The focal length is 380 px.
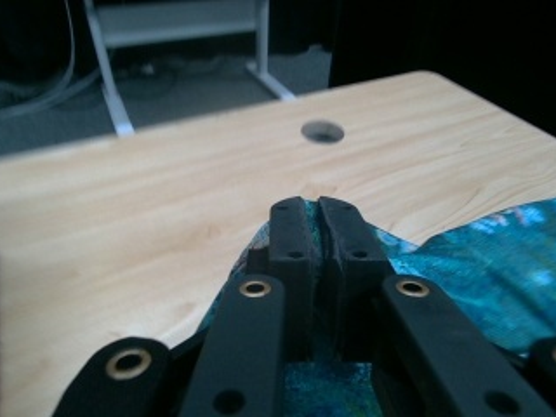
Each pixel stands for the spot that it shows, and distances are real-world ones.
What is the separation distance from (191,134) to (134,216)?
132 mm

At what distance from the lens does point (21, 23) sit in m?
1.52

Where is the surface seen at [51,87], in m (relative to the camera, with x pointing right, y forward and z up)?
(-1.028, 1.689, 0.548)

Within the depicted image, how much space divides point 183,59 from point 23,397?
2066 millimetres

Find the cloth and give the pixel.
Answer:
[529,261]

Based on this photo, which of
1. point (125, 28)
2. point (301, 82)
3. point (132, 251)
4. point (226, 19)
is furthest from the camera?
point (301, 82)

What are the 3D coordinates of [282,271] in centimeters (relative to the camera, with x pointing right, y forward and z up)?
(0.1, 7.7, -1.3)

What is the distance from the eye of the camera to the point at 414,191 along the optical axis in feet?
1.19

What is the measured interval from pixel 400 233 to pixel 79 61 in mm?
1801

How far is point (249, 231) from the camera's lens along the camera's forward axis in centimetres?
31.2

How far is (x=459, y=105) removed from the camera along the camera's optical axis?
49.7 cm

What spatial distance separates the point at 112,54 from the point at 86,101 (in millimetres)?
243

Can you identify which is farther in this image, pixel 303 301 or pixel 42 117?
pixel 42 117

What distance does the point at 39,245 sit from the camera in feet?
0.95

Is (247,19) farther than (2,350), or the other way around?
(247,19)

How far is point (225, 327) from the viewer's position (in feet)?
0.20

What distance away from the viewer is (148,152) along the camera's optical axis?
1.263ft

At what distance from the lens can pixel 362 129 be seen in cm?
43.9
